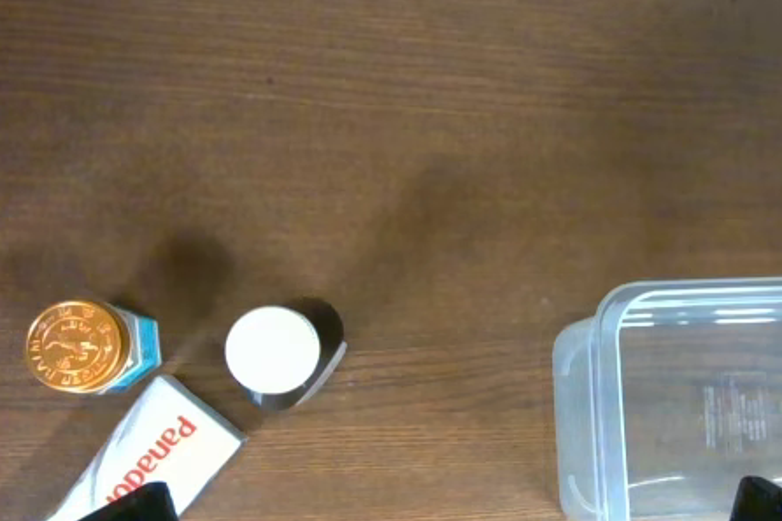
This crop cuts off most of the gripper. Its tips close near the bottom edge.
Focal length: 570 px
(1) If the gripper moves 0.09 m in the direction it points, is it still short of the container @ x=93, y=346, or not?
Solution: Yes
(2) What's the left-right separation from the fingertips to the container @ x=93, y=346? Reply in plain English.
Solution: With respect to the gripper tips, the lateral displacement of the container @ x=93, y=346 is 0.154 m left.
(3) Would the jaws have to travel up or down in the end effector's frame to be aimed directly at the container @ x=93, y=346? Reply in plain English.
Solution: In the gripper's frame, pointing straight at the container @ x=93, y=346 requires the gripper to move down.
